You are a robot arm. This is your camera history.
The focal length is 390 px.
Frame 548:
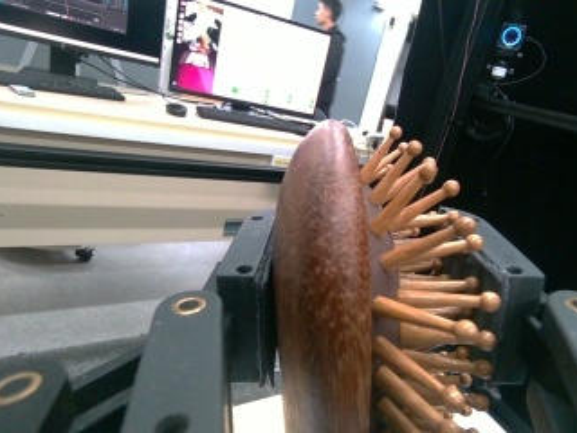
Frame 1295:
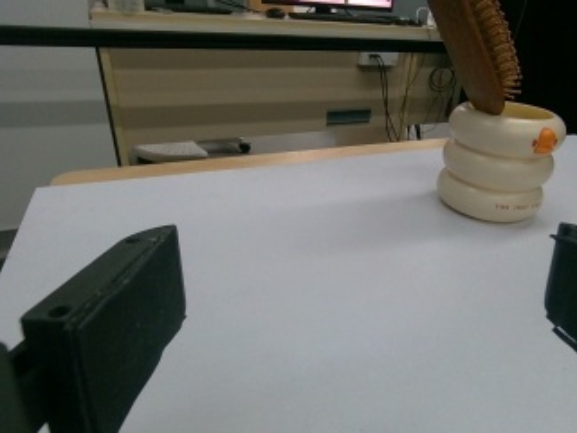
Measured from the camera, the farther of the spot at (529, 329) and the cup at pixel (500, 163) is the cup at pixel (500, 163).
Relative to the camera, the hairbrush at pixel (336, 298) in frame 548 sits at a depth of 7.0 centimeters.
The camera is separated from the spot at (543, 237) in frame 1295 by 34.1 centimeters.
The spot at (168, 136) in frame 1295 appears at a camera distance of 146.7 centimeters.
